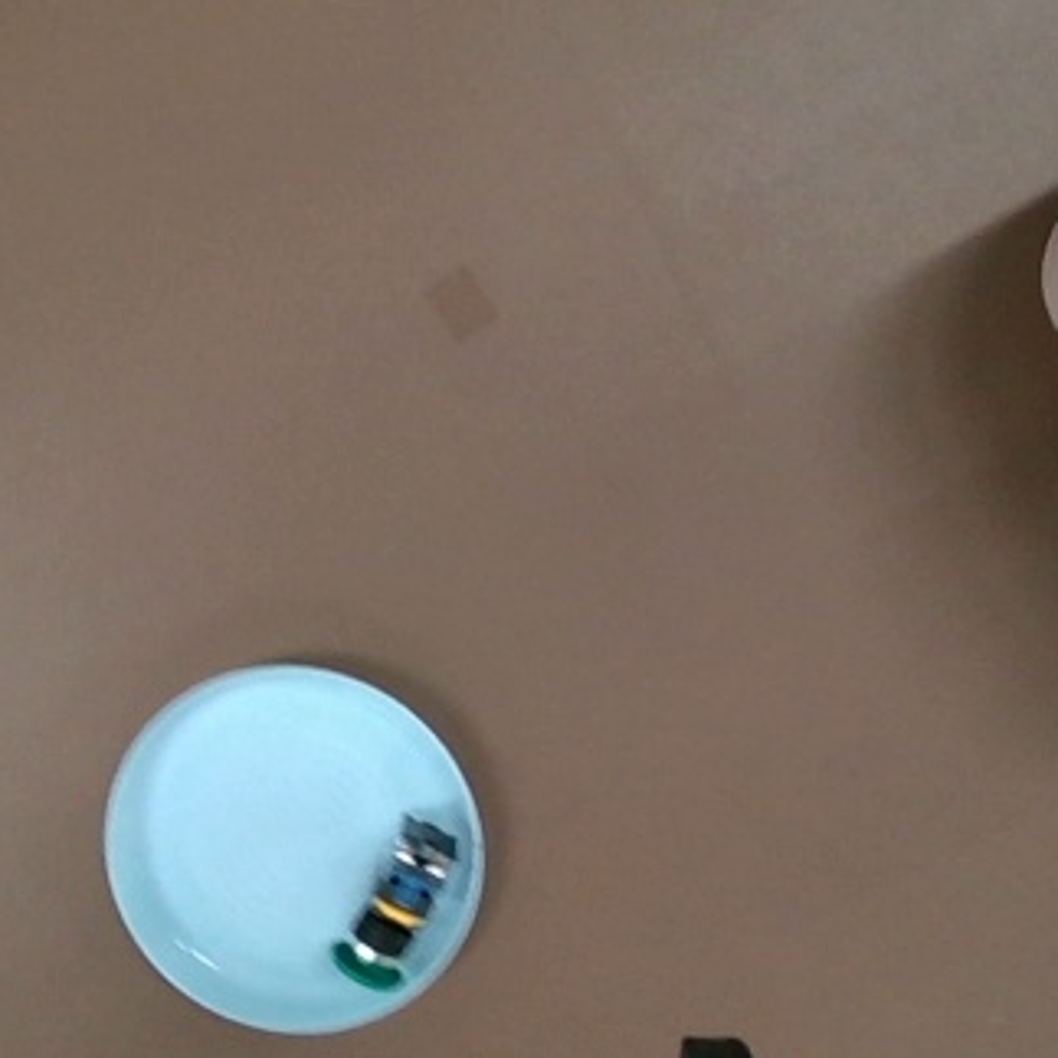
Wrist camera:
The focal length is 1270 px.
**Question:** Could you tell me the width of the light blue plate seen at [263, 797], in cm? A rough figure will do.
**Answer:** approx. 19 cm

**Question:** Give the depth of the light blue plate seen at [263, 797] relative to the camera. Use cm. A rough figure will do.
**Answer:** approx. 63 cm

